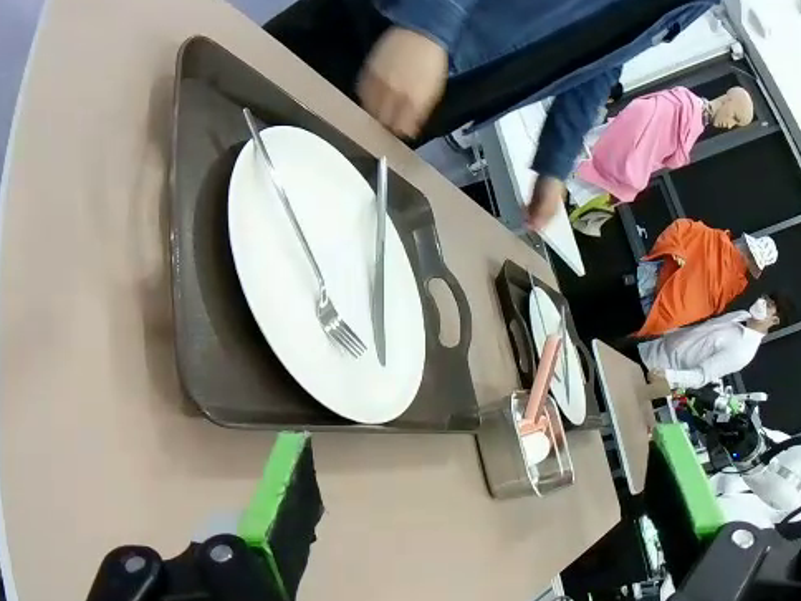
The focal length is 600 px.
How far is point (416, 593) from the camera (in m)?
0.45
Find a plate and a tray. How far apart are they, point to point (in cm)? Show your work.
Plate: pixel (333, 201), depth ≈ 51.6 cm
Tray: pixel (234, 379), depth ≈ 35.0 cm
Offset across the image ≈ 13.3 cm
Depth offset = 51.6 − 35.0 = 16.6 cm
Straight-line distance = √(offset across the image² + depth offset²) = √(13.3² + 16.6²) = 21.3 cm
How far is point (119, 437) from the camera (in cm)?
26.2
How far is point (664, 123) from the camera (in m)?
2.51
